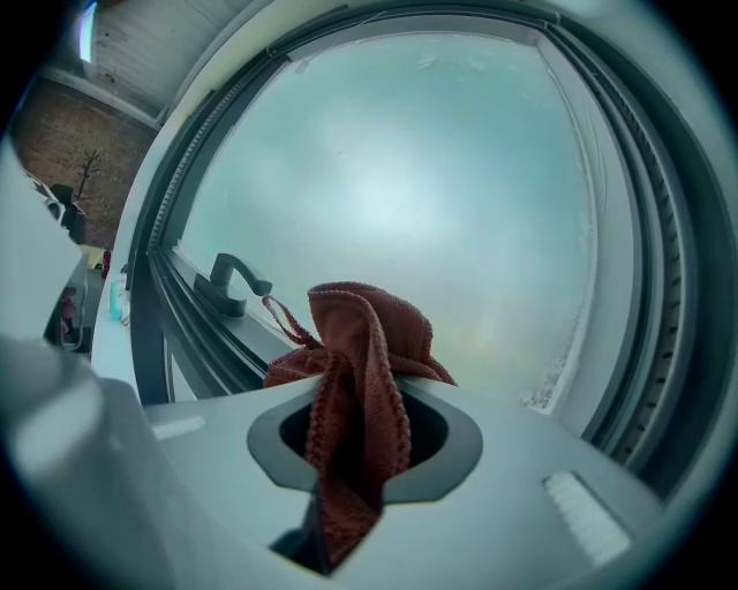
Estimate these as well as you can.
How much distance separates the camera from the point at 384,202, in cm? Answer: about 15.4 centimetres
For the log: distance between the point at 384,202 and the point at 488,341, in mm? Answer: about 150 millimetres
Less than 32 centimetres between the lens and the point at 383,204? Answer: yes
